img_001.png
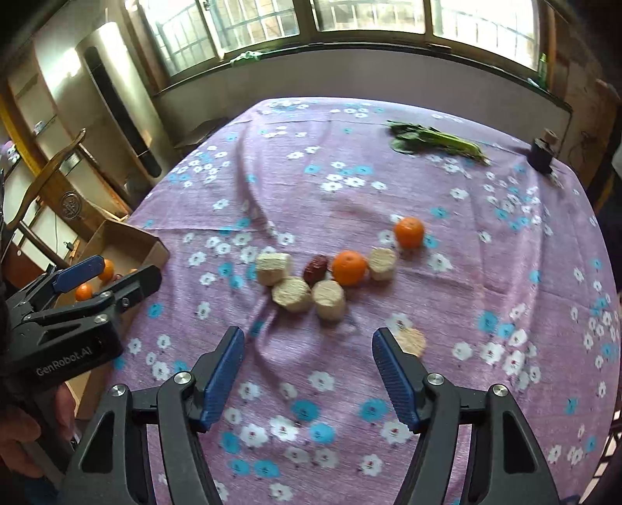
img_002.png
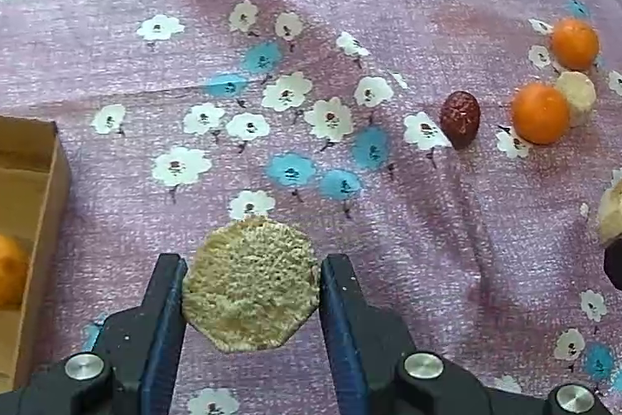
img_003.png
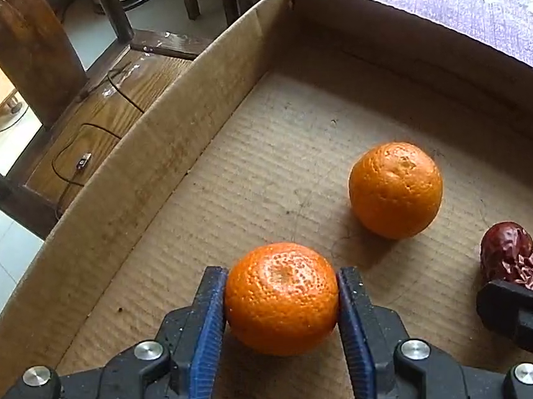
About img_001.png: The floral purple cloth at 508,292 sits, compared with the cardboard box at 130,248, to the right in the photo.
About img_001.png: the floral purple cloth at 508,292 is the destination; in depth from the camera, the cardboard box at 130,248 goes closer
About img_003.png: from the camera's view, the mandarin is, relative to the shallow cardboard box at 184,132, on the right.
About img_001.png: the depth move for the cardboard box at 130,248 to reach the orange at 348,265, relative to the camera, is closer
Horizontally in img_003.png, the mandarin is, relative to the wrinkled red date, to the left.
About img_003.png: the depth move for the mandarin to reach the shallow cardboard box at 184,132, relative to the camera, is farther
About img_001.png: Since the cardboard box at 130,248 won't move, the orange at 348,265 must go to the left in the image to meet it.
